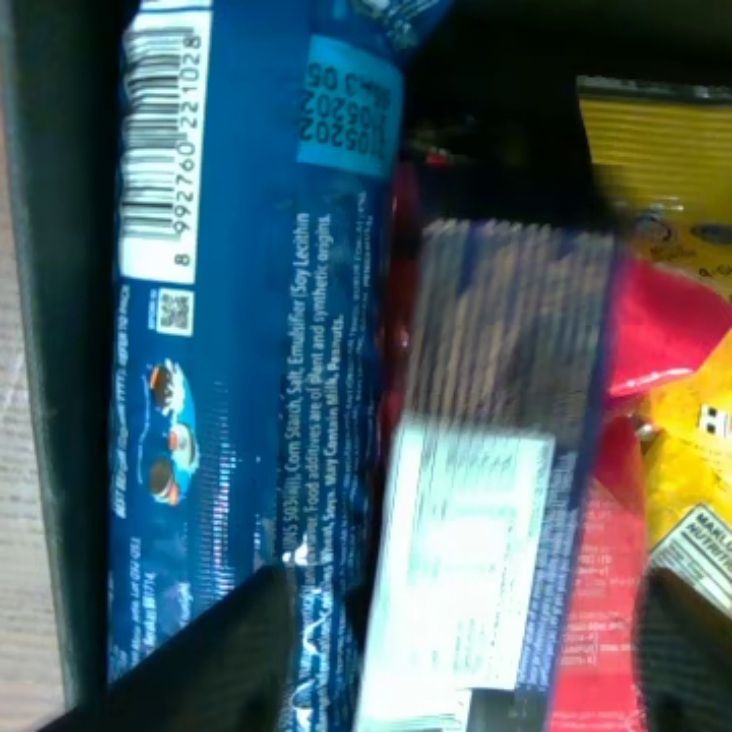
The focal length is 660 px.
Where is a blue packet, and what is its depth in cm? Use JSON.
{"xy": [259, 80], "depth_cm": 8.3}
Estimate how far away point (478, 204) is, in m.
0.09
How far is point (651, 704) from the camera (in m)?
0.09
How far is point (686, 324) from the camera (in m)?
0.11
